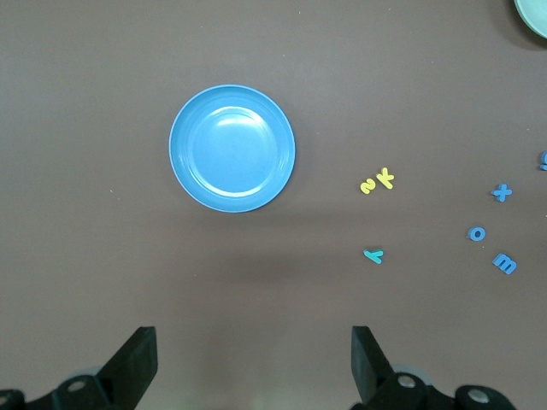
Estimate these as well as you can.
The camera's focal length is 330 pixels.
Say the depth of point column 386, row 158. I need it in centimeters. 54.1 cm, roughly.
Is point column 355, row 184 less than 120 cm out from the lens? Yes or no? Yes
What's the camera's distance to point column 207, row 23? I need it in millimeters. It's 501 mm away.
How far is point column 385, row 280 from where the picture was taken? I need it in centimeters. That's 58.6 cm.
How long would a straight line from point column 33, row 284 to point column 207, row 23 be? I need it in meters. Somewhere around 0.546 m.
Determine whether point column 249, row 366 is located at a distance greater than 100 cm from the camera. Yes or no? No
